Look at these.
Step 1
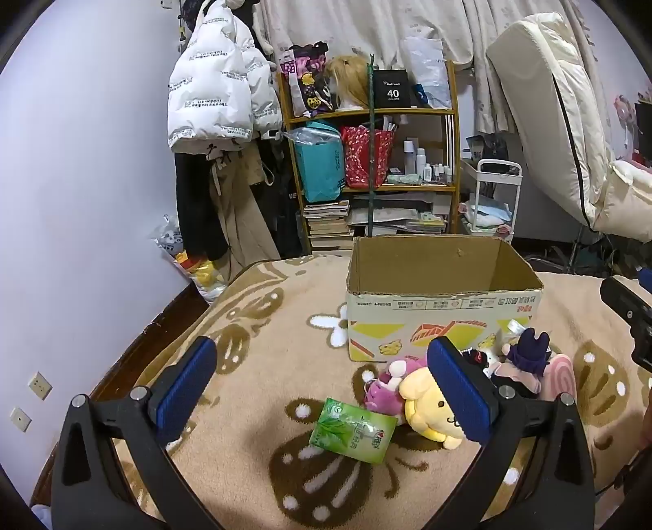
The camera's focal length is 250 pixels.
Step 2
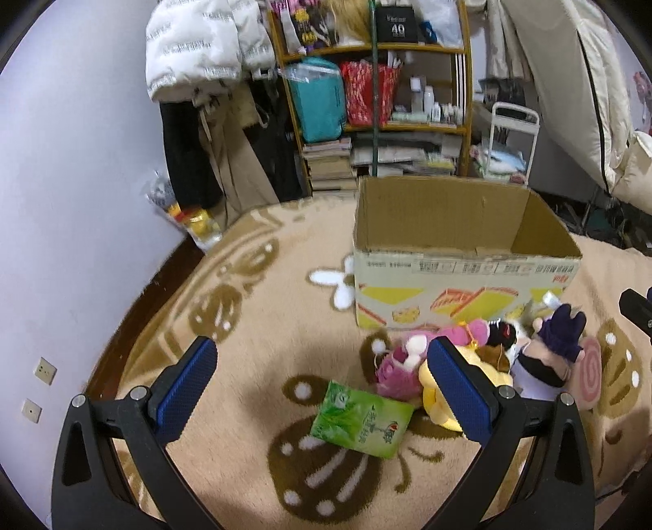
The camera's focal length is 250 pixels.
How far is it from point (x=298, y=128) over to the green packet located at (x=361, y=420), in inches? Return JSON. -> {"result_in": 38.3}
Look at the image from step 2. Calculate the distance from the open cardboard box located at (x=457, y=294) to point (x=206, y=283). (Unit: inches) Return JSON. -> {"result_in": 14.5}
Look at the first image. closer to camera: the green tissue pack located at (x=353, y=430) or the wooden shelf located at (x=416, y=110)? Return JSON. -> {"result": "green tissue pack"}
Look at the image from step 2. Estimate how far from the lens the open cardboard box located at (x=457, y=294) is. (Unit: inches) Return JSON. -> {"result_in": 8.3}
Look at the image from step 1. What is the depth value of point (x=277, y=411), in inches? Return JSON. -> {"result_in": 10.2}
